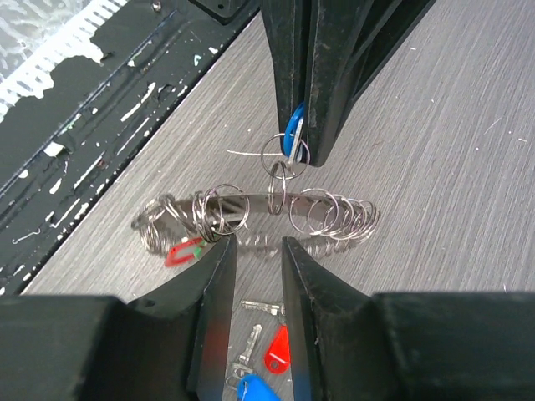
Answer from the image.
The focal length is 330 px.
The silver key blade located at (x=244, y=358) — depth? Answer in cm.
26.5
how much distance between gripper fingers and the red tag located at (x=277, y=355)
Answer in cm.
15.9
Does the end effector have to travel left to line up with the silver key blade located at (x=244, y=358)?
yes
